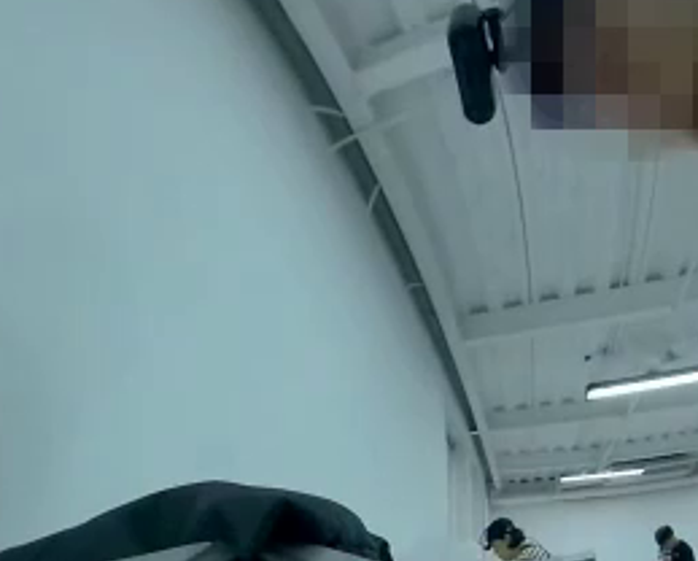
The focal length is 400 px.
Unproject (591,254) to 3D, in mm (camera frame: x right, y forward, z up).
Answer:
(1496, 2479, 188)

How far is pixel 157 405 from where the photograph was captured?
0.531m

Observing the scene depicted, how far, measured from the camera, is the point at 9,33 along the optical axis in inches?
16.98

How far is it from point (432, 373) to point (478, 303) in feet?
1.926

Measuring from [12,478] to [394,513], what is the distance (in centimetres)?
146.1

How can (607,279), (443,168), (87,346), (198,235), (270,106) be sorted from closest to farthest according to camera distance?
1. (87,346)
2. (198,235)
3. (270,106)
4. (443,168)
5. (607,279)

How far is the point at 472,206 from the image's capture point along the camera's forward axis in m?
2.262

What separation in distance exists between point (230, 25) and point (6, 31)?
0.847 metres

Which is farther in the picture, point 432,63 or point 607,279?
point 607,279

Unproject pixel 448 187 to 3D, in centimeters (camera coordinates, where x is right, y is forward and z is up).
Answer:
(51.8, 216.4, 48.1)

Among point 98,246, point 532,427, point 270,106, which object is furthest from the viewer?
point 532,427

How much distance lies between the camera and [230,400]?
2.317ft

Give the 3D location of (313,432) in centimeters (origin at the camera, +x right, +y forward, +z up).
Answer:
(-8.0, 99.9, -39.1)

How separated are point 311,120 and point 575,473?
6.441m

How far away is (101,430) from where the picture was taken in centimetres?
42.5

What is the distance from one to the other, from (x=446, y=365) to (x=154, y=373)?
10.323 feet

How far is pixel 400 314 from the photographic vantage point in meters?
2.261

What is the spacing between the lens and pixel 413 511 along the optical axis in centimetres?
169.3

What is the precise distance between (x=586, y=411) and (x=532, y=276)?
235.7cm

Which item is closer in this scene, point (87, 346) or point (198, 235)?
point (87, 346)

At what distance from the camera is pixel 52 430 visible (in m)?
0.361

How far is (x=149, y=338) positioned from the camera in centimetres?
55.6
